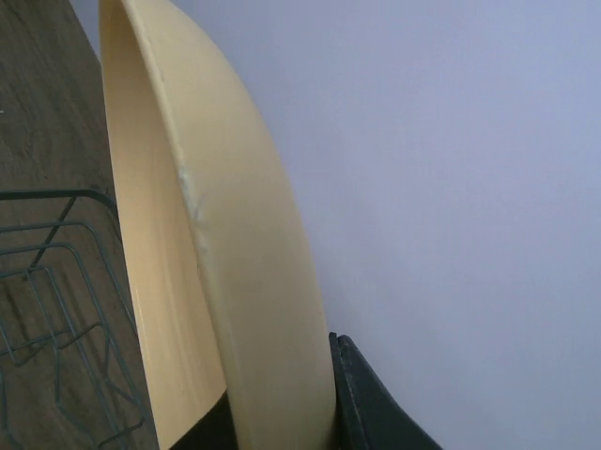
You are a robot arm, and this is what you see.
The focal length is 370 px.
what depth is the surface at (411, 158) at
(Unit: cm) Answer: 32.7 centimetres
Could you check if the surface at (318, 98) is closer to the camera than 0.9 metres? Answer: yep
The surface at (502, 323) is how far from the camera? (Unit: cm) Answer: 30.4 centimetres
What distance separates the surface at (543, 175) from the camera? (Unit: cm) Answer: 27.7 centimetres
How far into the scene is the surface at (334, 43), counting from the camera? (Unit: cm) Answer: 35.1 centimetres
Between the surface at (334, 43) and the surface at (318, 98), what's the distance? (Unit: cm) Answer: 5.3 centimetres
